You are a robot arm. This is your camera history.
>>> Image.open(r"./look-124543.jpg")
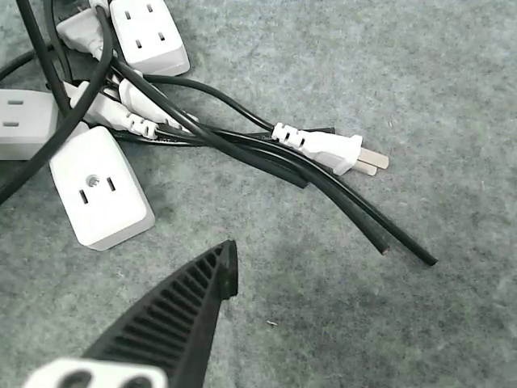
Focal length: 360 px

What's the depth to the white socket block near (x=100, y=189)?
Around 153 mm
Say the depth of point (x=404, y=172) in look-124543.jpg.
Around 179 mm
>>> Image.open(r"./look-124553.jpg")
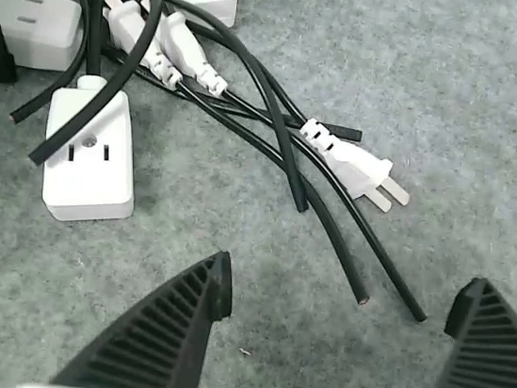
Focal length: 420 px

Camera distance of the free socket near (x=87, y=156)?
Around 154 mm
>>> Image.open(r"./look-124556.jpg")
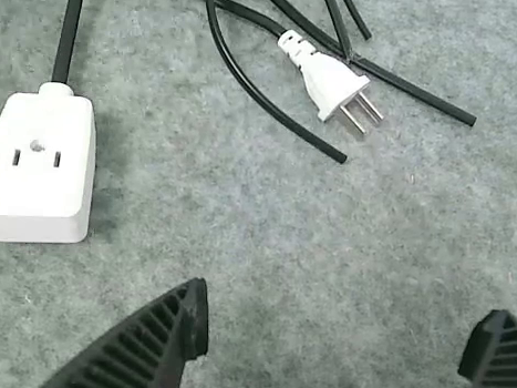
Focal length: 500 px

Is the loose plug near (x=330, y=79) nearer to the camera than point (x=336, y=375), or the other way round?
Point (x=336, y=375)
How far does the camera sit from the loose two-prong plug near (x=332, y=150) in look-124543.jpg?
Around 166 mm
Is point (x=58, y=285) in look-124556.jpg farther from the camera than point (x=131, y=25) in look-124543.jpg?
No
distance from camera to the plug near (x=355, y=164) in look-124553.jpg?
Around 182 mm
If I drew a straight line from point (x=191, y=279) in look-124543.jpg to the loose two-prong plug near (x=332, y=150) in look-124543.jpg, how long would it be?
Around 92 mm
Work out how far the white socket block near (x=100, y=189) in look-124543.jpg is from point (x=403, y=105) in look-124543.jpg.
Around 155 mm
